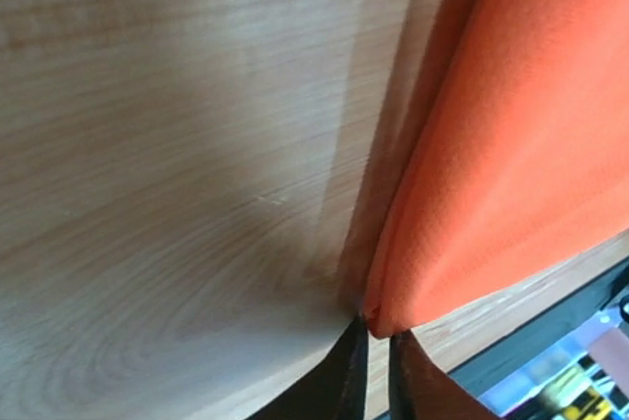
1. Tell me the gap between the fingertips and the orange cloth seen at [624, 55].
90 millimetres.
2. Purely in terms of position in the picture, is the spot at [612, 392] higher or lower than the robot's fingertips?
Lower.
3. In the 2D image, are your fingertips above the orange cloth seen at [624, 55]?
No.
